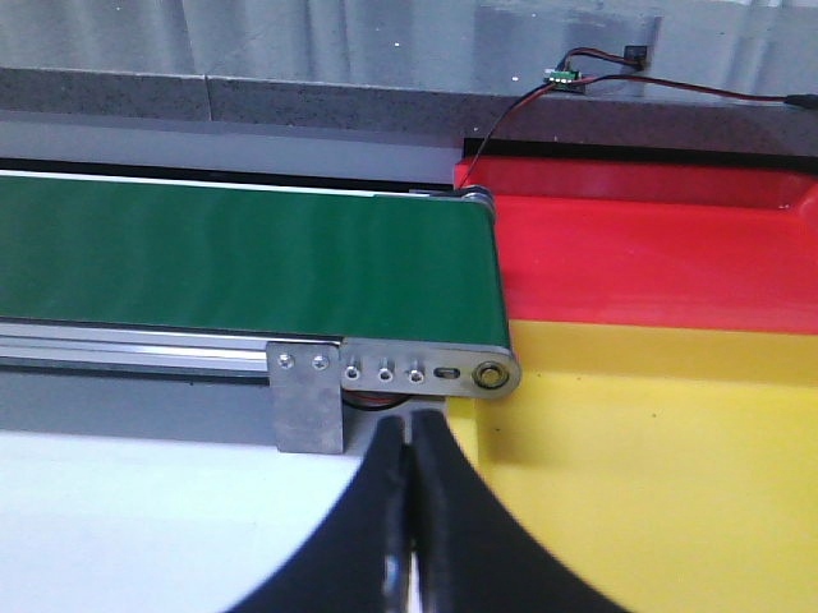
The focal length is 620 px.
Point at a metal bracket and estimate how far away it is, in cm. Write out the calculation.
Position in the image: (304, 369)
Opposite edges: (273, 398), (340, 395)
Apparent size = √((340 − 273)² + (398 − 395)²) = 67 px
Actual size ≈ 3.3 cm
Distance = focal length × actual size ÷ apparent size = 620 × 3.3 ÷ 67 = 30.5 cm
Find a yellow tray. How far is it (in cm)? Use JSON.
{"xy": [652, 452], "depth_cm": 31.9}
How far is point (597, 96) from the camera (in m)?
0.508
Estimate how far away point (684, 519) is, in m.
0.287
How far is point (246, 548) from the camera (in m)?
0.277
